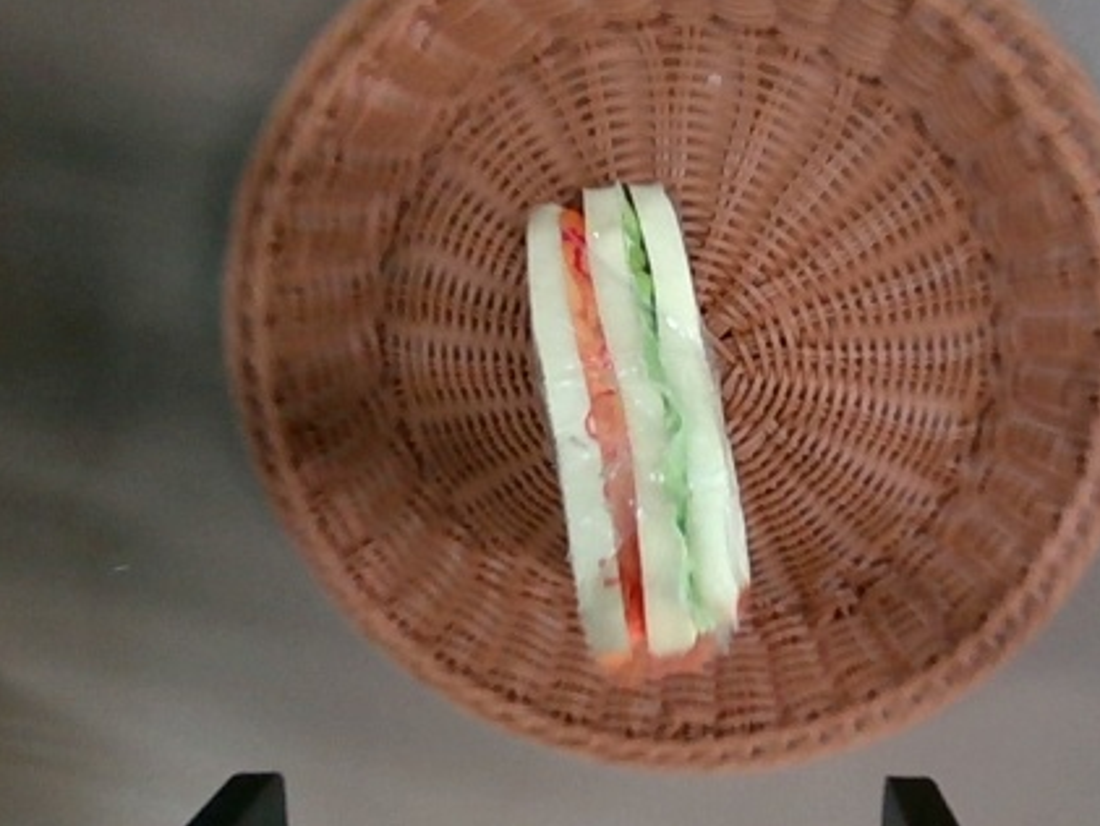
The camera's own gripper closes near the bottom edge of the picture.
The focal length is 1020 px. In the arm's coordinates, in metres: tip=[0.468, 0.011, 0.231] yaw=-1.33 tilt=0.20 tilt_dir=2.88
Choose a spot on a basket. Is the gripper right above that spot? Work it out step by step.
Basket: at (973, 165)
Spot straight below the gripper: (664, 507)
Error right in the image ≈ 0.092 m
Error up in the image ≈ 0.086 m
Image right, in the arm's axes = (cos(yaw), sin(yaw)) = (cos(-1.33), sin(-1.33)) = (0.238, -0.971)
Image up, in the arm's axes = (-sin(yaw), cos(yaw)) = (0.971, 0.238)
Move = error right × image right + error up × image up = 0.092 × (0.238, -0.971) + 0.086 × (0.971, 0.238) = (0.105, -0.069) m
New position = tip + move = (0.468, 0.011) + (0.105, -0.069) = (0.573, -0.058) m
Distance to move = √(0.105² + (-0.069)²) = 0.126 m
Lined up (within 0.02 m)? 0.126 ≥ 0.02, so no
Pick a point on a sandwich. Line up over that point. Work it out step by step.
Sandwich: at (636, 437)
Spot straight below the gripper: (664, 507)
Error right in the image ≈ -0.009 m
Error up in the image ≈ 0.015 m
Image right, in the arm's axes = (cos(yaw), sin(yaw)) = (cos(-1.33), sin(-1.33)) = (0.238, -0.971)
Image up, in the arm's axes = (-sin(yaw), cos(yaw)) = (0.971, 0.238)
Move = error right × image right + error up × image up = -0.009 × (0.238, -0.971) + 0.015 × (0.971, 0.238) = (0.012, 0.012) m
New position = tip + move = (0.468, 0.011) + (0.012, 0.012) = (0.480, 0.023) m
Distance to move = √(0.012² + 0.012²) = 0.017 m
Already lined up (within 0.02 m)? 0.017 < 0.02, so yes
